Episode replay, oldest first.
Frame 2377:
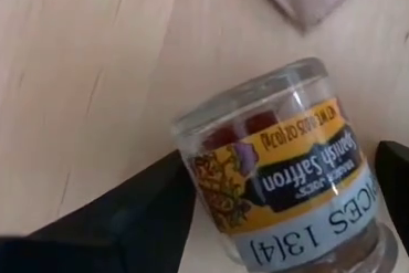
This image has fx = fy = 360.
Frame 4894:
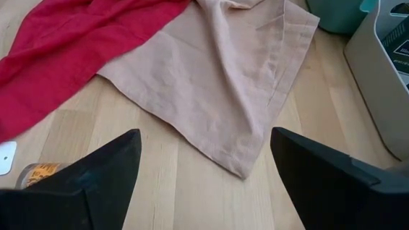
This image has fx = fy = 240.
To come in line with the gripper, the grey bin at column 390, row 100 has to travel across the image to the left.
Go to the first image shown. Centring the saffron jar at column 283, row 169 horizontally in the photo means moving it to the left.
